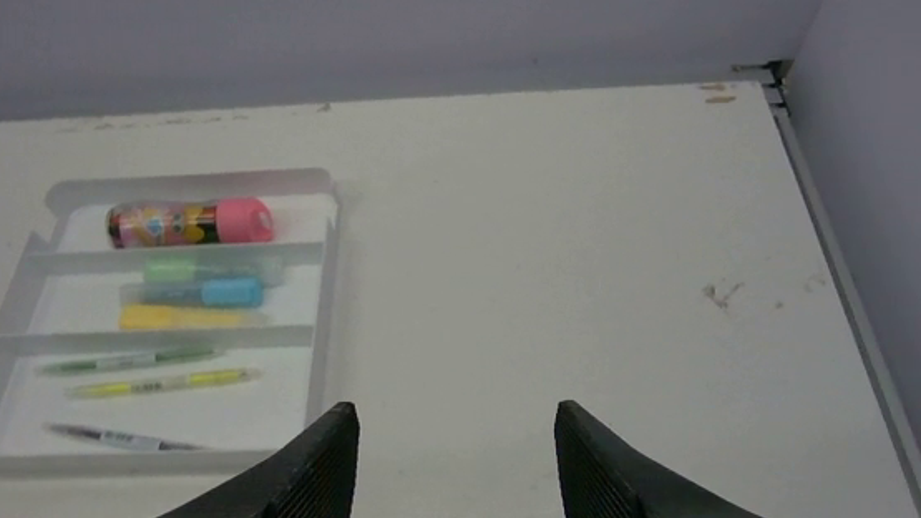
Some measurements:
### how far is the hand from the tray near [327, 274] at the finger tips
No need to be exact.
Around 41 cm

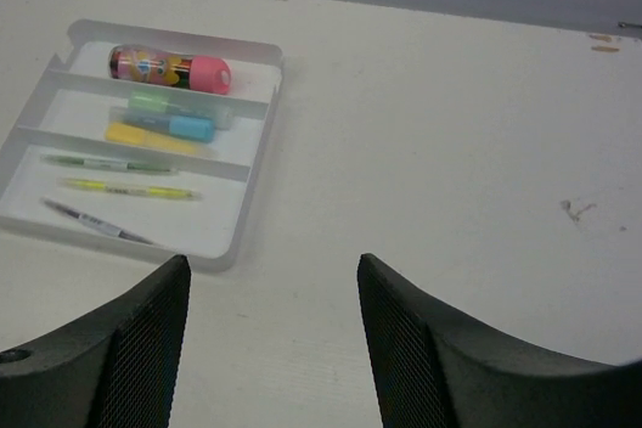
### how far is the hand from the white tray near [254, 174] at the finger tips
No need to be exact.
Around 34 cm

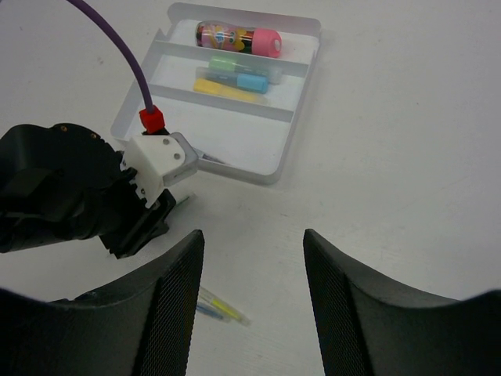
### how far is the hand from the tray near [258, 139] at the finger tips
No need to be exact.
Around 32 cm

